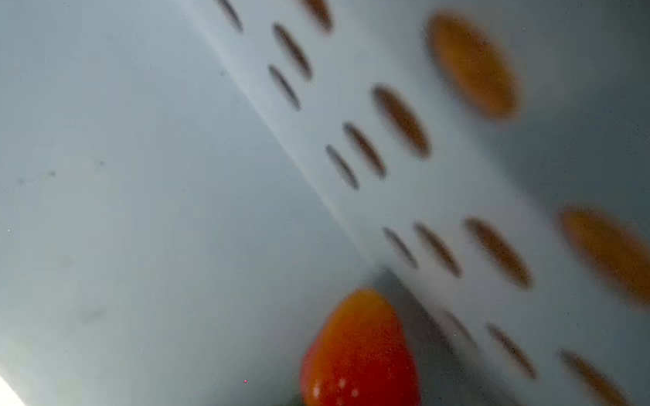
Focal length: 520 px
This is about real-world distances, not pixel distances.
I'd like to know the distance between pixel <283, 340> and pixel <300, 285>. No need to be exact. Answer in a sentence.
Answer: From pixel <283, 340> to pixel <300, 285> it is 1 cm.
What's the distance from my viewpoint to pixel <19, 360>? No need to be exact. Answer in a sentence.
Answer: In camera coordinates, pixel <19, 360> has a depth of 10 cm.
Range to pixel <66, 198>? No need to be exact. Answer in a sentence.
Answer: From the viewpoint of this photo, pixel <66, 198> is 10 cm away.
